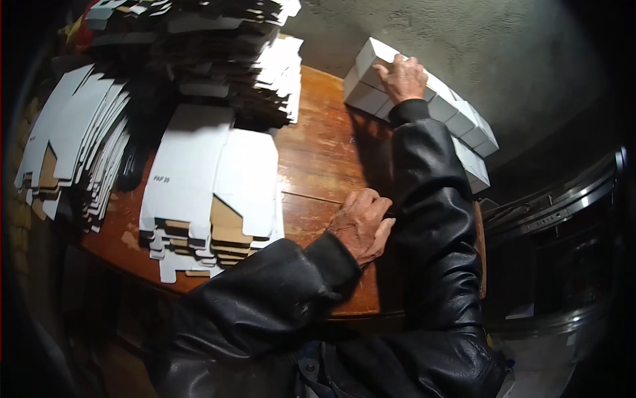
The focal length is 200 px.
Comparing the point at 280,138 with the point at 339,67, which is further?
the point at 339,67

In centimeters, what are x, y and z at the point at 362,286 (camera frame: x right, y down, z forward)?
(7.8, 15.7, 33.1)

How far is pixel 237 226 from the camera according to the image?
10.17 inches

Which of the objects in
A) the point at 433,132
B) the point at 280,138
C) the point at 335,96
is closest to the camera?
the point at 433,132

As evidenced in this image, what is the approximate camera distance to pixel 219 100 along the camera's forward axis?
322mm

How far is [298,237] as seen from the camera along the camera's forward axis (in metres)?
0.322

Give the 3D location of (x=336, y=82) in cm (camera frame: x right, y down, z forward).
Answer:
(5.2, -32.7, 51.2)

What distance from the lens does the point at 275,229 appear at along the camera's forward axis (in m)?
0.302

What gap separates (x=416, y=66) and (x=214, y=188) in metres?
0.424

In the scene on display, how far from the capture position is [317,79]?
0.490 m

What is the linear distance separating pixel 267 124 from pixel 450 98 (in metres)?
0.502

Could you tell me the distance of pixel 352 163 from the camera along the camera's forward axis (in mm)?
421

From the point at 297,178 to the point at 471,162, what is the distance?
0.555 metres

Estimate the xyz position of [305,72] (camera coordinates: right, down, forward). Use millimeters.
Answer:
(-36, -346, 487)

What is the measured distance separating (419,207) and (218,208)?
286 mm

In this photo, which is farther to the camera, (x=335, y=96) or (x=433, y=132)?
(x=335, y=96)

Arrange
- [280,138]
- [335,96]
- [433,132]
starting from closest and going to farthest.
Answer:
1. [433,132]
2. [280,138]
3. [335,96]

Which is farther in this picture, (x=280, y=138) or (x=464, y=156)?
(x=464, y=156)

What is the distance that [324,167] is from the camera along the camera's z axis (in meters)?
0.392

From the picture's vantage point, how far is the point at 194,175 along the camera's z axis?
254 millimetres

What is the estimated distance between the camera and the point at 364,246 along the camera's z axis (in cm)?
24.0

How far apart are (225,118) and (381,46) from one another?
0.405 m

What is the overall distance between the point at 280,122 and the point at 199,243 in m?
0.275
